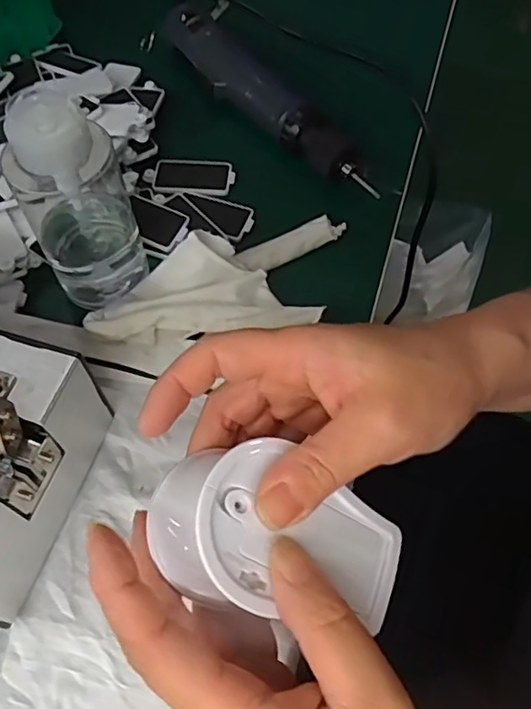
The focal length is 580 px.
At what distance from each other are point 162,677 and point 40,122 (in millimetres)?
265

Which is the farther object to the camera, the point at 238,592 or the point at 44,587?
the point at 44,587

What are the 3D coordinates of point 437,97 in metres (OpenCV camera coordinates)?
(0.512, -0.763, 1.722)

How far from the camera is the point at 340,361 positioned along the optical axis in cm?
23.0

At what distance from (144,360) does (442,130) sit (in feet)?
5.645

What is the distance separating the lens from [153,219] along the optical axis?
42.2 cm

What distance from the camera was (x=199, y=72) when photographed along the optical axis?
0.489 meters

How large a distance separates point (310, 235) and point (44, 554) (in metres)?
0.268

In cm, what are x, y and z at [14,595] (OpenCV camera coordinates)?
(-13.3, 12.7, 30.8)

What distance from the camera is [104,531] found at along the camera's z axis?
8.16 inches

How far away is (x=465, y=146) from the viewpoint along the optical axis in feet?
5.979

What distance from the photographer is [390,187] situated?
45.2 cm

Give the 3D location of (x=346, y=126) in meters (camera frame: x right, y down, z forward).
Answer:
(0.063, -0.175, 0.446)

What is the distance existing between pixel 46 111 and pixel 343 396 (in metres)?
0.215

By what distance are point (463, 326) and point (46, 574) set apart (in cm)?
25.2

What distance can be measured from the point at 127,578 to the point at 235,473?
52mm

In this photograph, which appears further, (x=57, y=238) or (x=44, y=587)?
(x=57, y=238)

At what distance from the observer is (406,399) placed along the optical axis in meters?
0.219

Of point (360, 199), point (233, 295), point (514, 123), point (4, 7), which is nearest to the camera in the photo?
point (233, 295)

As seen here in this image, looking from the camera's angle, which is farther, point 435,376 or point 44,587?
point 44,587

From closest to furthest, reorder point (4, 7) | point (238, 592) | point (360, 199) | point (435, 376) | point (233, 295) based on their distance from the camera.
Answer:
point (238, 592) < point (435, 376) < point (233, 295) < point (360, 199) < point (4, 7)

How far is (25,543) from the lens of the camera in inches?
12.41

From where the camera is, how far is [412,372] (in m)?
0.224
